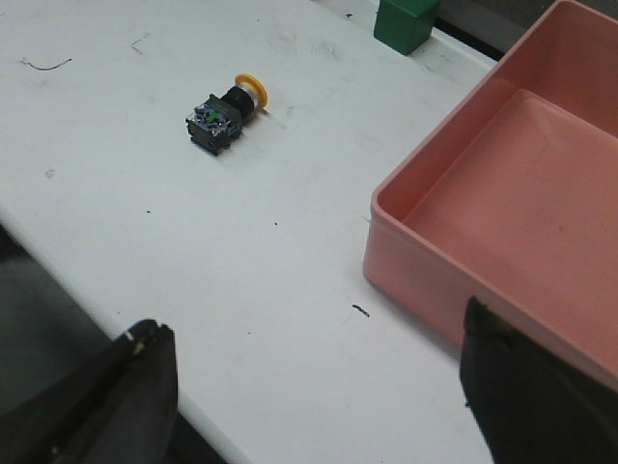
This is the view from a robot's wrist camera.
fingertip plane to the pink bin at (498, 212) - 0.30 meters
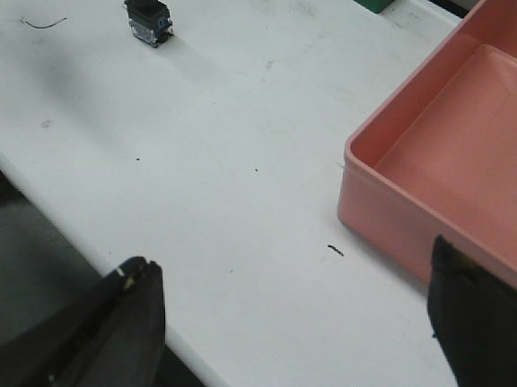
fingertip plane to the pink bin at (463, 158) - 0.30 meters
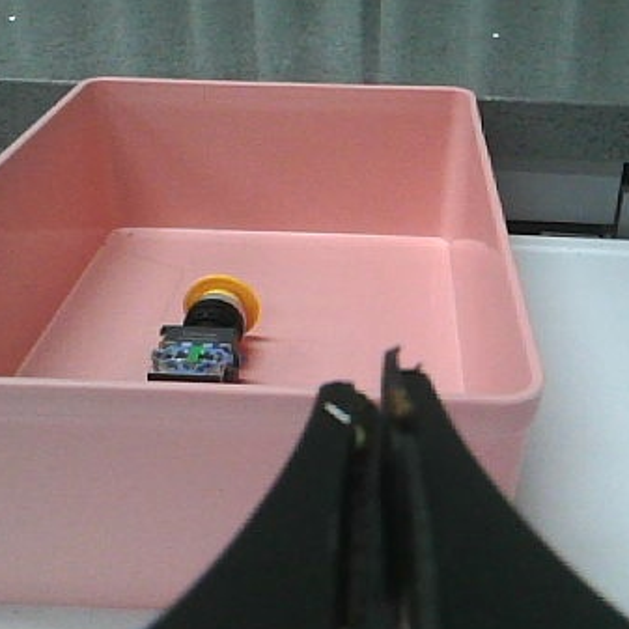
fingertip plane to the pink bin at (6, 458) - 0.15 meters
